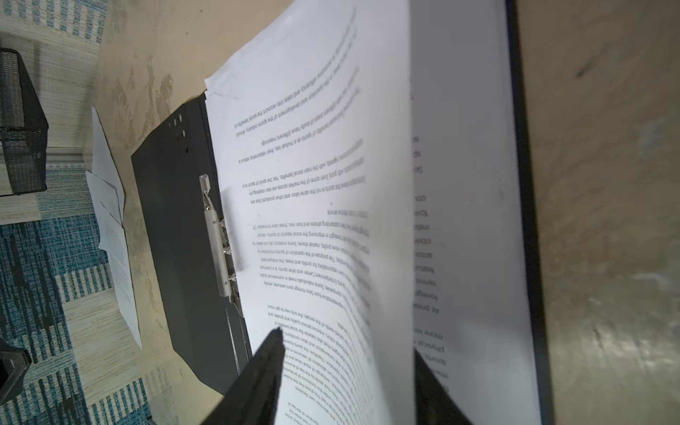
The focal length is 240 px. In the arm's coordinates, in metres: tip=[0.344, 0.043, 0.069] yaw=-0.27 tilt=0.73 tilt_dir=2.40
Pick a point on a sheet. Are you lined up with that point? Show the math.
Sheet: at (323, 220)
Spot straight below the gripper: (389, 294)
Gap right in the image: about -0.044 m
Gap up in the image: about 0.035 m
Image right, in the arm's axes = (cos(yaw), sin(yaw)) = (cos(-0.27), sin(-0.27)) = (0.964, -0.267)
Image up, in the arm's axes = (-sin(yaw), cos(yaw)) = (0.267, 0.964)
Move = gap right * image right + gap up * image up = -0.044 * (0.964, -0.267) + 0.035 * (0.267, 0.964) = (-0.033, 0.045) m
New position = tip + move = (0.344, 0.043) + (-0.033, 0.045) = (0.311, 0.088) m
Length of the move = sqrt((-0.033)^2 + 0.045^2) = 0.056 m
Lined up (within 0.02 m)? 0.056 >= 0.02, so no
